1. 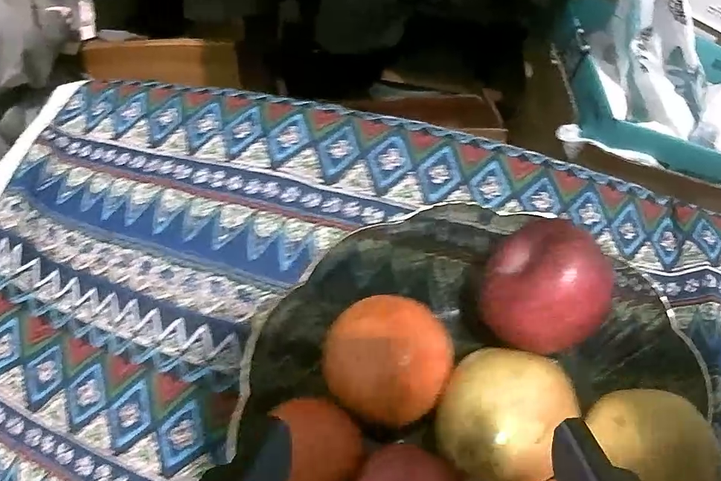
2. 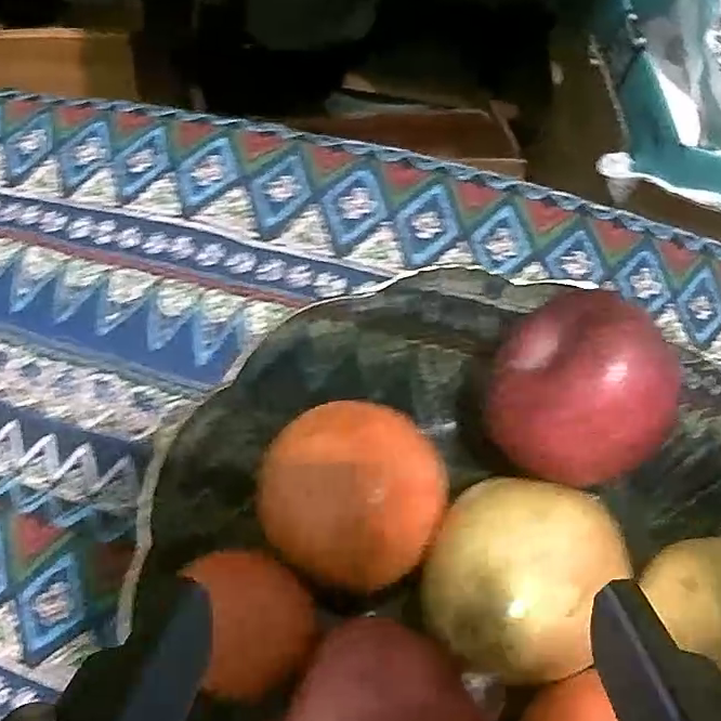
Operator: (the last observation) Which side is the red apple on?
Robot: right
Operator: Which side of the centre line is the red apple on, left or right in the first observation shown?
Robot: right
